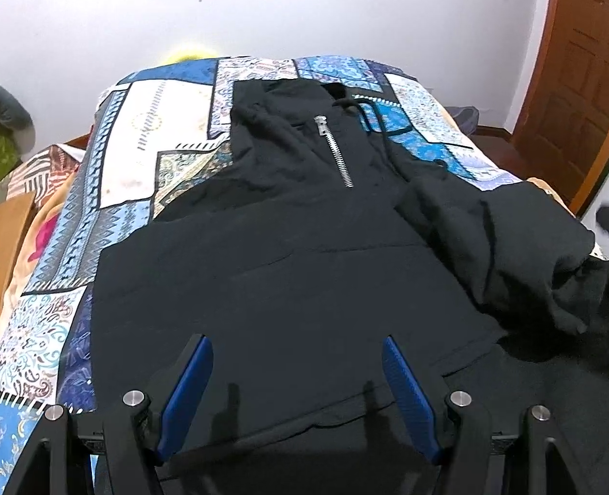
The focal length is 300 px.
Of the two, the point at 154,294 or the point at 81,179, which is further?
the point at 81,179

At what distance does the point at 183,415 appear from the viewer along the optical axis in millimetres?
75

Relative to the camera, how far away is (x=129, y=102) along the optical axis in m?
0.415

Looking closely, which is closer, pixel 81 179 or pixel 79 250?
pixel 79 250

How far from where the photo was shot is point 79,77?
88.4cm

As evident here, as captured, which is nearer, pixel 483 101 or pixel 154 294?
pixel 154 294

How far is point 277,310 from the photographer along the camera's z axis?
0.686ft

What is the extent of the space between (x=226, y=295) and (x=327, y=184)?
14.6 cm

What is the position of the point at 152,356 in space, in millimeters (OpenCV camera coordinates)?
(-109, 77, 182)

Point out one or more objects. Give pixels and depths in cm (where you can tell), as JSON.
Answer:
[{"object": "black zip hoodie", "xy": [297, 266], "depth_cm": 23.6}, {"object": "blue patchwork cover", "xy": [142, 154], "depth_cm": 37.0}, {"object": "brown door", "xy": [588, 71]}]

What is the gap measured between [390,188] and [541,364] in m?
0.223

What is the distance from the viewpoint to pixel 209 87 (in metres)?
0.508

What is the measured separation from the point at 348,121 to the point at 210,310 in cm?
26.0

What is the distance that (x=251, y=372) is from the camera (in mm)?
175

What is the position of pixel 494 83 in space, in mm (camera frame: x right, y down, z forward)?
(1259, -1107, 1450)

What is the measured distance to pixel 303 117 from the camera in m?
0.340

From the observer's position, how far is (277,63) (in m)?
0.547

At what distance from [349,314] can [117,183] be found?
0.359 m
